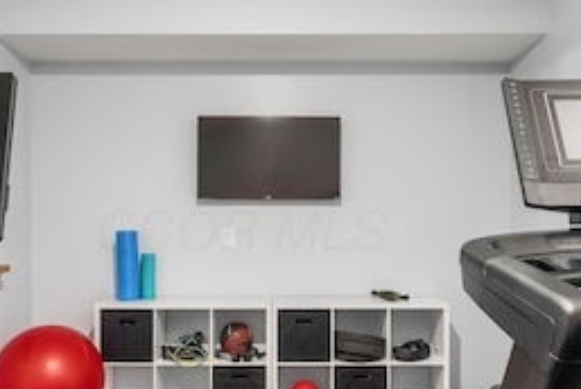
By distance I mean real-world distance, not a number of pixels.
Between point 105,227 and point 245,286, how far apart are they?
101 centimetres

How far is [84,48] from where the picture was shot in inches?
143

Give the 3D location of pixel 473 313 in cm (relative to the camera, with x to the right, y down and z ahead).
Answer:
(117, 79, 399)

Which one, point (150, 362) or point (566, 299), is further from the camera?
point (150, 362)

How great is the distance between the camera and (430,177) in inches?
160

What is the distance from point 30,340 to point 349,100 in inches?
97.1

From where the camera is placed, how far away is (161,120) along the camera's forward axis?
3.96 metres

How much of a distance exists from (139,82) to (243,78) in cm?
69

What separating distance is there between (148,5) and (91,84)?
80 cm

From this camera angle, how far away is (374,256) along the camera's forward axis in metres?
4.00

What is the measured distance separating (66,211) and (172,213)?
70cm

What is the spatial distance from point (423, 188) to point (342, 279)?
0.80m

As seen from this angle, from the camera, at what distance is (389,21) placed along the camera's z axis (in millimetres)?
3524

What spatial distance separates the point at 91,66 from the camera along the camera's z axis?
395 cm

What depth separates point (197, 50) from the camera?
3.75 metres

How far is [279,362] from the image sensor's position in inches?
138

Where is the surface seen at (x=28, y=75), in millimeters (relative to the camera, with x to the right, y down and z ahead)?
(-1744, -771, 3855)

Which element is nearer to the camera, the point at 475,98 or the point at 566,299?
the point at 566,299

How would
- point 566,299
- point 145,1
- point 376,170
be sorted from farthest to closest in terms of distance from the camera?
point 376,170, point 145,1, point 566,299

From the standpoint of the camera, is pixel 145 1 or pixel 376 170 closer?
pixel 145 1

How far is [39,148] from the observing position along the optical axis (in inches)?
152

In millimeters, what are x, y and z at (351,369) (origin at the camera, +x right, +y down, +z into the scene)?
(343, 1055, 3558)

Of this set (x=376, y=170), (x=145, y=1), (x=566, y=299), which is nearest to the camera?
(x=566, y=299)
